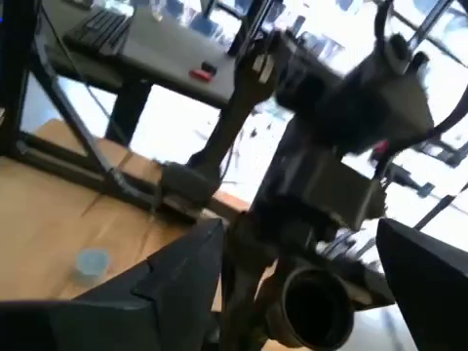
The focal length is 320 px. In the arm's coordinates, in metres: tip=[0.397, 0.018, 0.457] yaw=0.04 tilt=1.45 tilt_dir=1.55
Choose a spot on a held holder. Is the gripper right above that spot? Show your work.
Held holder: at (306, 307)
Where the gripper would land: below the image
Error right in the image ≈ 0.062 m
Error up in the image ≈ 0.060 m
Image right, in the arm's axes = (cos(yaw), sin(yaw)) = (cos(0.04), sin(0.04)) = (0.999, 0.040)
Image up, in the arm's axes = (-sin(yaw), cos(yaw)) = (-0.040, 0.999)
Move = error right × image right + error up × image up = 0.062 × (0.999, 0.040) + 0.060 × (-0.040, 0.999) = (0.060, 0.062) m
Goal = tip + move = (0.397, 0.018) + (0.060, 0.062) = (0.457, 0.080) m
Length of the move = √(0.060² + 0.062²) = 0.086 m
Lined up (within 0.02 m)? 0.086 ≥ 0.02, so no
